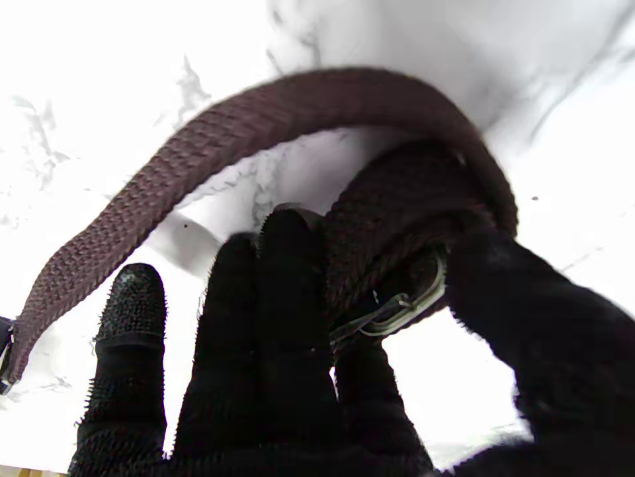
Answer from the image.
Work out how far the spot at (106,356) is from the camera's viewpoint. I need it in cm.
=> 9.6 cm
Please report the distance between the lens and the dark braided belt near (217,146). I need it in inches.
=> 4.3 in
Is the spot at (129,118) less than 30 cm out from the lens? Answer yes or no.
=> Yes
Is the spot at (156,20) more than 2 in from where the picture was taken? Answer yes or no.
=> Yes
